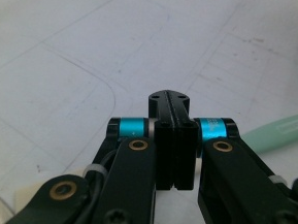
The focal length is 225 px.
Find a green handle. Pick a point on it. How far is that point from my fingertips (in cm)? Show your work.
Where the fingertips would meet: at (164, 115), depth ≈ 11.4 cm
Green handle: at (288, 128), depth ≈ 16.6 cm
Ahead = object depth - fingertip depth = 16.6 - 11.4 = 5.2 cm
Right of the fingertips ≈ 9.7 cm
Down from the fingertips ≈ 1.4 cm
Distance = √(ahead² + right² + down²) = √(5.2² + 9.7² + 1.4²) = 11.1 cm
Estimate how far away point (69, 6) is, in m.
0.251
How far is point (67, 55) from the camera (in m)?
0.198
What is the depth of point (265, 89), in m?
0.196
